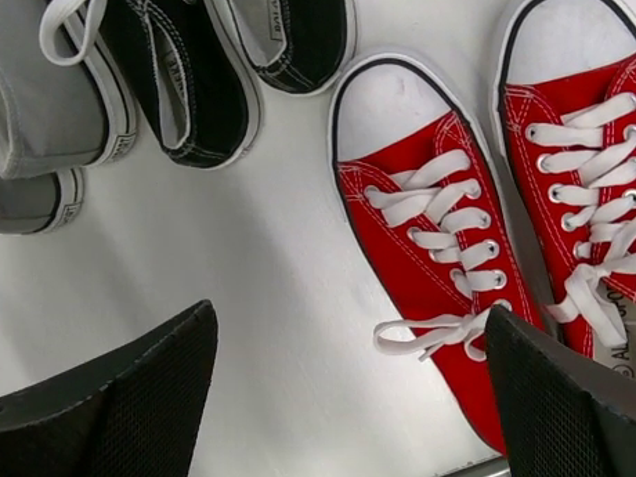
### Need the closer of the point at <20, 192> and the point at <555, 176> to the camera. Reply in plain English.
Pretty sure it's the point at <555, 176>.

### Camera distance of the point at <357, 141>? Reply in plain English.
Somewhere near 11.4 in.

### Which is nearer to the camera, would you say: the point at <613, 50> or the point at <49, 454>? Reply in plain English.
Pretty sure it's the point at <49, 454>.

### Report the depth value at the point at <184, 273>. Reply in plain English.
About 14.5 in from the camera.

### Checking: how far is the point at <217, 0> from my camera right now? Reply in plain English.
I'd estimate 12.9 in.

